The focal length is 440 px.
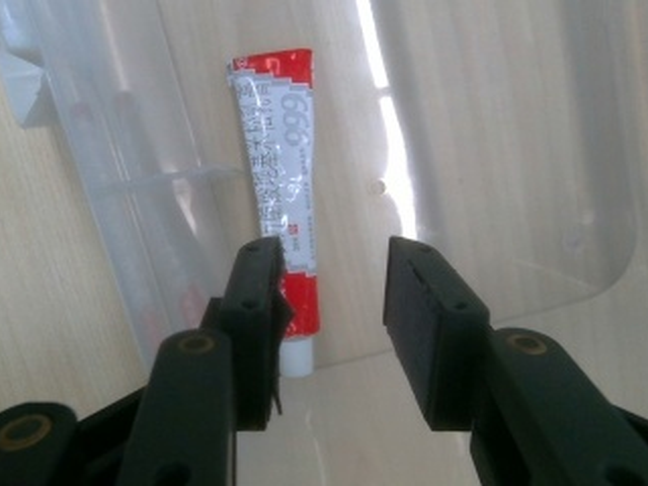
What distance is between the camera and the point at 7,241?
0.583 feet

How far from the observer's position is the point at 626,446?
0.172ft

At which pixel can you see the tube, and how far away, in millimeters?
(276, 191), 169 millimeters

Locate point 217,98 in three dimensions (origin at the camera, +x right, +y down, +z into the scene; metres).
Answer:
(-0.044, -0.059, 0.177)

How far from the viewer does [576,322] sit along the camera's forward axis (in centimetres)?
20.8

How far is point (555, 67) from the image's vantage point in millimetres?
188

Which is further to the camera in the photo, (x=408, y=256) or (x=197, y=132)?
(x=197, y=132)

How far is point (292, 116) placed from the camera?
0.168 metres

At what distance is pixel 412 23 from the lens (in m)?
0.179

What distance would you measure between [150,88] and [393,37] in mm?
101

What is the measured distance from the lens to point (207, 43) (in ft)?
0.569

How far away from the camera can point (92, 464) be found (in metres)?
0.059

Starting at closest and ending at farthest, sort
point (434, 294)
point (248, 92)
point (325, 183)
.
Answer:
1. point (434, 294)
2. point (248, 92)
3. point (325, 183)

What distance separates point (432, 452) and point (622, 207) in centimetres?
14.1

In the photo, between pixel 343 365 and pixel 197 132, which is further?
pixel 343 365

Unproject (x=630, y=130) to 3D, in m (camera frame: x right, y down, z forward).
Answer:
(0.130, -0.048, 0.195)

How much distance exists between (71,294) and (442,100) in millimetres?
179

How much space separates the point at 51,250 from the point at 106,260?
24 millimetres
